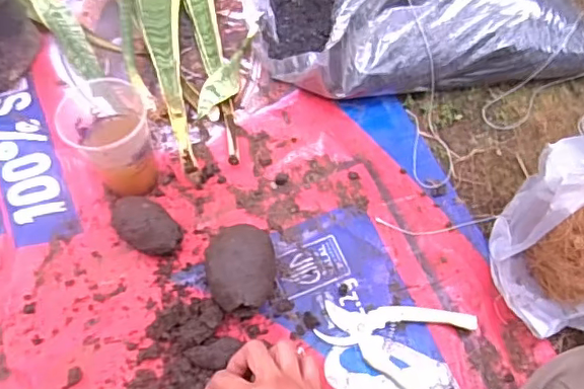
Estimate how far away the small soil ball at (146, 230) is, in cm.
63.5
